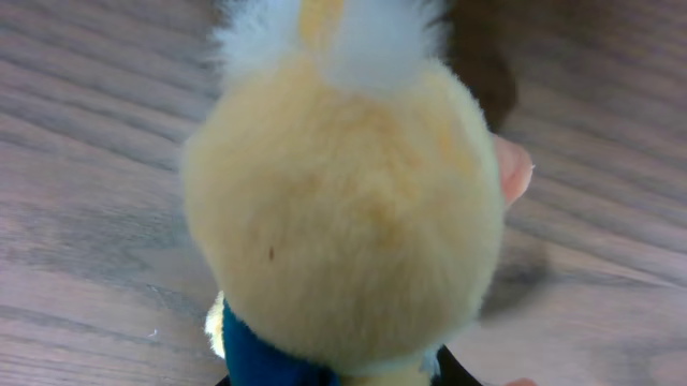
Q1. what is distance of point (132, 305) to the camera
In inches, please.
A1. 4.9

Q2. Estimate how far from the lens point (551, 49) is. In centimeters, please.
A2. 8.0

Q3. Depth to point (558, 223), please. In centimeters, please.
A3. 10.6

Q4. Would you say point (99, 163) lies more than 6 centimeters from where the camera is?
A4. yes

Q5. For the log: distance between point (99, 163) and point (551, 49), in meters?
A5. 0.119

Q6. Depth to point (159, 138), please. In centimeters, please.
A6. 9.1

